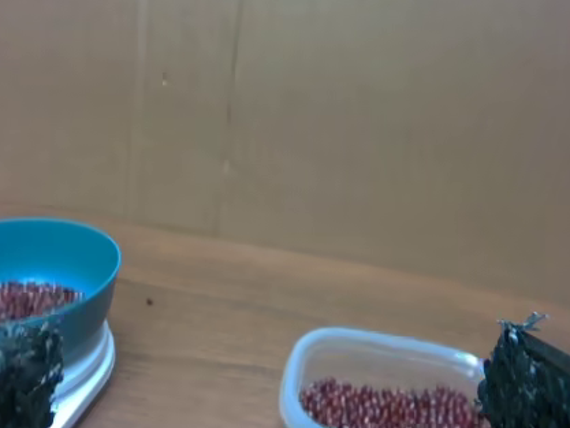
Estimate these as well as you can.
<question>Report the distance the scale near (x=86, y=372) lies ahead of the fingertips along the gripper's heading.
1) 17 cm 2) 34 cm</question>
<answer>1</answer>
<question>is the bowl near (x=26, y=249) left of the jaws
1) Yes 2) No</question>
<answer>1</answer>
<question>Looking through the gripper camera, what's the vertical distance between the gripper's aim line and the scale near (x=86, y=372)?
1) 19 cm down 2) 19 cm up</question>
<answer>1</answer>
<question>Does the TCP fall short of the bowl near (x=26, y=249) after 50 cm along its heading?
1) No 2) Yes</question>
<answer>1</answer>
<question>Quick one: lateral offset from the jaws to the scale near (x=86, y=372)?
1) 15 cm to the right 2) 15 cm to the left</question>
<answer>2</answer>
